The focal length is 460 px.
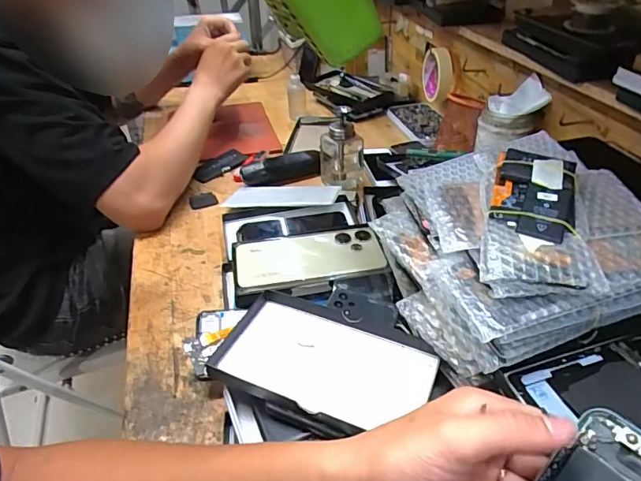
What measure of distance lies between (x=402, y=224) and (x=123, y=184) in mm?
361

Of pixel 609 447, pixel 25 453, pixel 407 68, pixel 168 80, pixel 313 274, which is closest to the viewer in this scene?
pixel 609 447

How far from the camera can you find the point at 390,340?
421 millimetres

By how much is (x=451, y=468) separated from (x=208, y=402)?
0.260 metres

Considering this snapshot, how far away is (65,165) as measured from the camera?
22.55 inches

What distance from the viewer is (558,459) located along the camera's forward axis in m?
0.250

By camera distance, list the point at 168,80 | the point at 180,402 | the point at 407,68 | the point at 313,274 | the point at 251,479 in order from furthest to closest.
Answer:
the point at 407,68 > the point at 168,80 > the point at 313,274 > the point at 180,402 > the point at 251,479

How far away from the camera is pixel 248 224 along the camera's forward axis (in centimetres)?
61.1

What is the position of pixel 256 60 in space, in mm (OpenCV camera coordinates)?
(-159, -449, 1158)

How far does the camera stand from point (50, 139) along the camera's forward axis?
55.7 cm

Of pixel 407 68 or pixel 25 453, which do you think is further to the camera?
pixel 407 68

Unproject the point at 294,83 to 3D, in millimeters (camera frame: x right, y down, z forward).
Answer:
(-51, -311, 917)

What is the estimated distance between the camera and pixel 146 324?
1.630ft

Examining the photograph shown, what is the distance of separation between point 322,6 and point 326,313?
0.269 m

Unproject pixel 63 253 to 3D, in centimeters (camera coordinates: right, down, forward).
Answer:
(-39.5, 2.0, 72.2)

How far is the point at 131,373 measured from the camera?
1.476ft

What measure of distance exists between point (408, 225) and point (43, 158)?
17.63 inches

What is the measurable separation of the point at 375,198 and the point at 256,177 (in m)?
0.194

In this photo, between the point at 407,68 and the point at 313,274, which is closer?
the point at 313,274

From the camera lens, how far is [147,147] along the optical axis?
626mm

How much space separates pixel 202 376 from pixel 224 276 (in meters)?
0.164

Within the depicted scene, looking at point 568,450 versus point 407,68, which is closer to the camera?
point 568,450

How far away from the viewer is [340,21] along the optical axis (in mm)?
405
